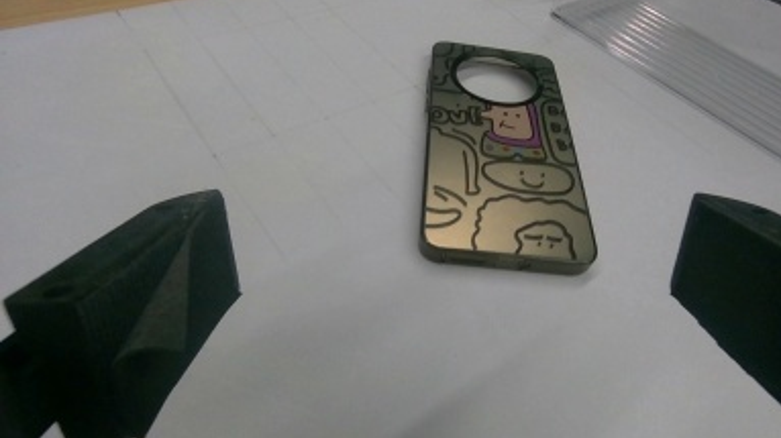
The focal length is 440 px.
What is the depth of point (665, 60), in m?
0.32
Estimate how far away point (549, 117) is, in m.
0.25
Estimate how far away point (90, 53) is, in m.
0.25
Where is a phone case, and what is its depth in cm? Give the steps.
Location: (504, 168)
Endpoints: (426, 155), (575, 161)
Size in the image = sqrt((575 - 426)^2 + (161 - 155)^2) = 149 px
Real size ≈ 7.7 cm
Distance from the camera = focal length * real size / size in the image = 440 * 7.7 / 149 = 22.7 cm
